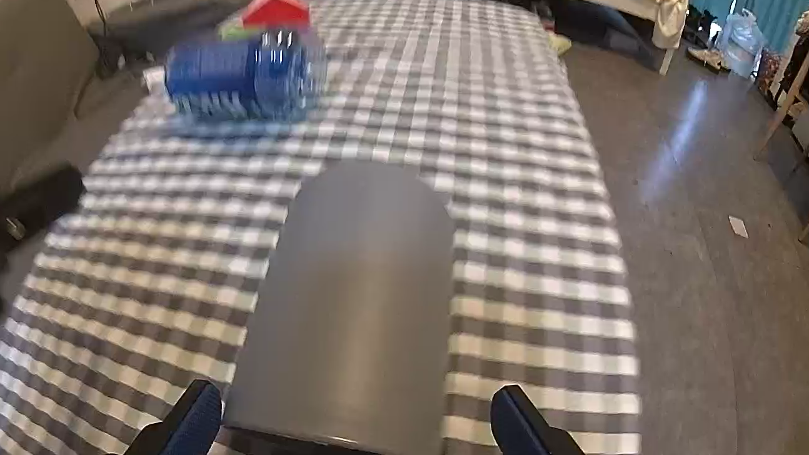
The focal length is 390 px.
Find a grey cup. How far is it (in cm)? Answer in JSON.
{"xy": [351, 318], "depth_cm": 10.6}
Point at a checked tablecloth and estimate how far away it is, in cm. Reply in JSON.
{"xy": [514, 112], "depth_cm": 24.4}
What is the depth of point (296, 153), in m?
0.240
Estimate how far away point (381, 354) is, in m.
0.103
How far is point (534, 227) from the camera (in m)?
0.192
